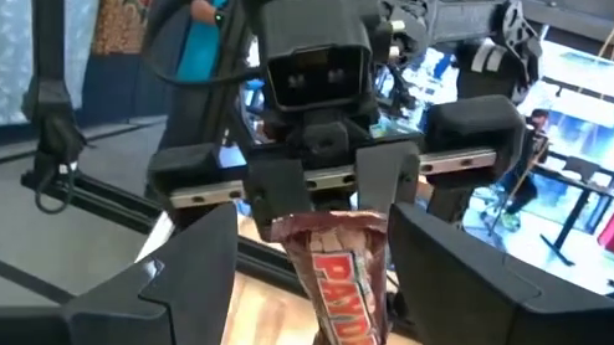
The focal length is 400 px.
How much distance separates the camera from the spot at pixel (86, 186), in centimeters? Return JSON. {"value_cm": 66}
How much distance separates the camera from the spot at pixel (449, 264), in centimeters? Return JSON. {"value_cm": 8}
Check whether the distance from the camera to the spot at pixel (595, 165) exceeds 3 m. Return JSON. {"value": true}
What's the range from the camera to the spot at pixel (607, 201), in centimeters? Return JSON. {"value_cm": 425}
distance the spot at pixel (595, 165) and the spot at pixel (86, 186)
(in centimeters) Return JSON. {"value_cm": 479}
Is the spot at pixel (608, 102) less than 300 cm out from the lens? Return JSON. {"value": false}
